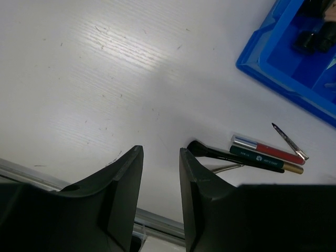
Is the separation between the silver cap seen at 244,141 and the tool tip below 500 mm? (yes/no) Yes
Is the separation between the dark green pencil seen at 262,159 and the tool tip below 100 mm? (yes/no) No
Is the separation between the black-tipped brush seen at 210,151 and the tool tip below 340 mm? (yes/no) Yes
